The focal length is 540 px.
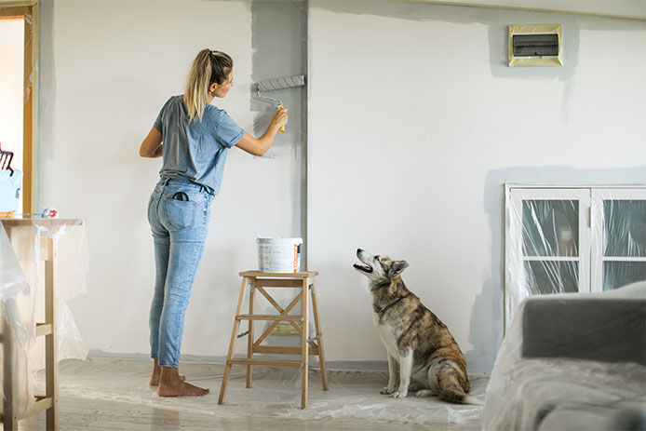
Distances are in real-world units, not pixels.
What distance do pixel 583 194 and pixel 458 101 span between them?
0.81 meters

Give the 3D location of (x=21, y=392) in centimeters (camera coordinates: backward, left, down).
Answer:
(-177, 98, 58)

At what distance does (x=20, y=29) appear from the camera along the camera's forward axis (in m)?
3.20

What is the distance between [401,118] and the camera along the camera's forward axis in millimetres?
2953

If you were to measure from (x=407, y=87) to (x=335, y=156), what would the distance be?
1.77 feet

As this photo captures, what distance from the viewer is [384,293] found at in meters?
2.64

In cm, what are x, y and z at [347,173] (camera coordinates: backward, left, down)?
(-296, -13, -23)

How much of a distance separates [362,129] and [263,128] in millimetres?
550

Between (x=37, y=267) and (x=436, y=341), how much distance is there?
1.77 m

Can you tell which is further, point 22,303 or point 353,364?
point 353,364

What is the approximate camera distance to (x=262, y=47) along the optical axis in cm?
306

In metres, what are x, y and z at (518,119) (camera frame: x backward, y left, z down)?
(-2.91, -1.05, -0.51)

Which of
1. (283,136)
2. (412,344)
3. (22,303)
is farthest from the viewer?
(283,136)

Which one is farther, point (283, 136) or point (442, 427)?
point (283, 136)

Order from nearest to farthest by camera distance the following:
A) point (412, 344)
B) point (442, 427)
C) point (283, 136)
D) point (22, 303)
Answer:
point (22, 303), point (442, 427), point (412, 344), point (283, 136)

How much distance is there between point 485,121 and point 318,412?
67.9 inches

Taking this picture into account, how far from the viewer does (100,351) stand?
10.1 ft

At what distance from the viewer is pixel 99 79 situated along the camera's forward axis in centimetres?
314

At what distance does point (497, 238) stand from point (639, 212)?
0.73 m

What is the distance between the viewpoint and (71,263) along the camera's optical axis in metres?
2.04

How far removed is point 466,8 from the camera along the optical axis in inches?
116

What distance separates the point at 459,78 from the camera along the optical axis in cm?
293

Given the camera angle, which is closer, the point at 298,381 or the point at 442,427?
the point at 442,427
